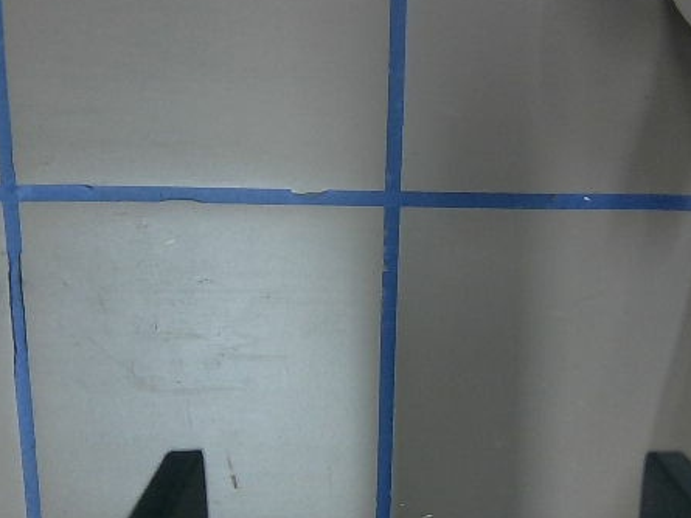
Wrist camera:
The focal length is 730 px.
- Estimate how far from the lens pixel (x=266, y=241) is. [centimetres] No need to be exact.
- 46 centimetres
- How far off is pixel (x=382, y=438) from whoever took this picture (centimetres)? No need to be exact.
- 48 centimetres
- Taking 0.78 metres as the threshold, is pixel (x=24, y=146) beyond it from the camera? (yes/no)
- no
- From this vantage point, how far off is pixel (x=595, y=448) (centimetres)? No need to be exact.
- 48 centimetres
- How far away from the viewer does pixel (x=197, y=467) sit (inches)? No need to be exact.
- 5 inches
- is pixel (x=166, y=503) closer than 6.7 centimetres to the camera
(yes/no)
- no
